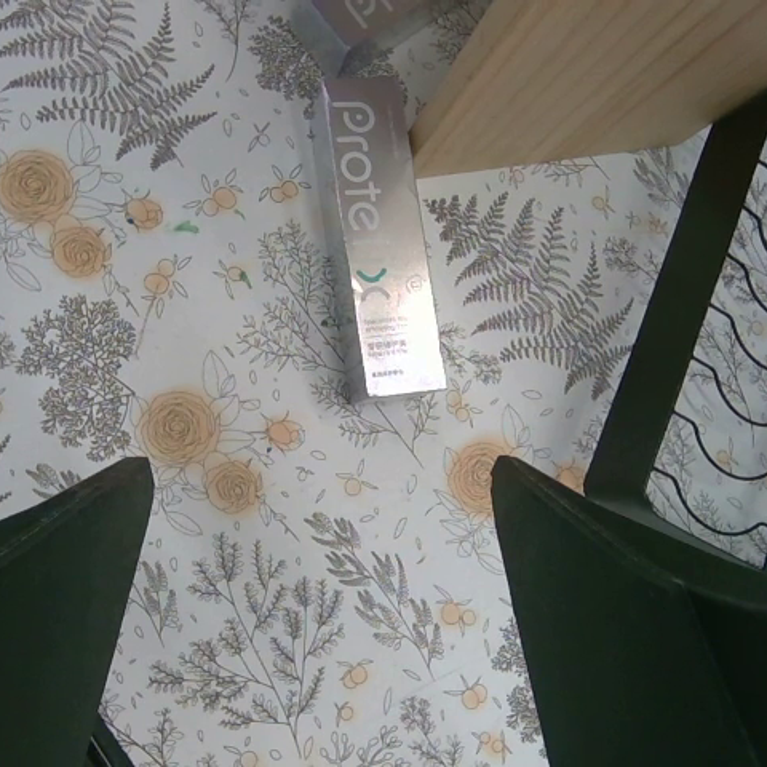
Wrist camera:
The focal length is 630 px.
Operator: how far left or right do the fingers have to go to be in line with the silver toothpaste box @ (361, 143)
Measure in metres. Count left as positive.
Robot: -0.019
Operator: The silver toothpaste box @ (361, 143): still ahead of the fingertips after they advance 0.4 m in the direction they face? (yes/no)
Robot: No
